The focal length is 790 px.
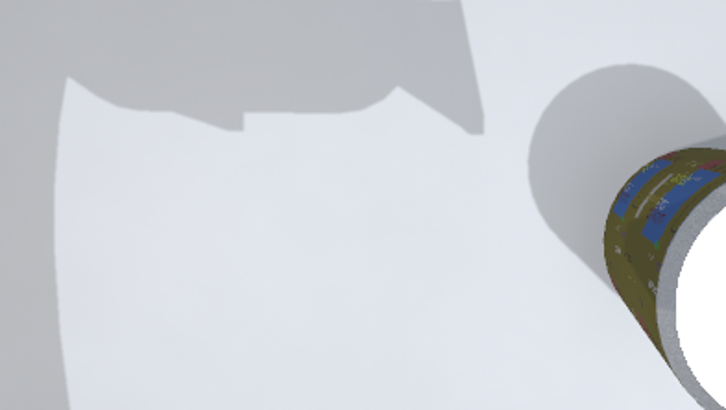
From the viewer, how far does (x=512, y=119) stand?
301 millimetres

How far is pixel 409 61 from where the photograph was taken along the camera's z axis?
305 mm

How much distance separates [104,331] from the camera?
0.337 metres

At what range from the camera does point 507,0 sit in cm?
29.6

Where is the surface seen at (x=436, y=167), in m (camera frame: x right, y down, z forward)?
(0.030, -0.015, 0.308)

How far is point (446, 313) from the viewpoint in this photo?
0.313 metres

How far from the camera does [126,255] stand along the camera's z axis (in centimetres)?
33.2

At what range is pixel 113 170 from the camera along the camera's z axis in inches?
12.97

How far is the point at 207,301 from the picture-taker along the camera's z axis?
0.329 meters

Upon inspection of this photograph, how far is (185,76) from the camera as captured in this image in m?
0.321
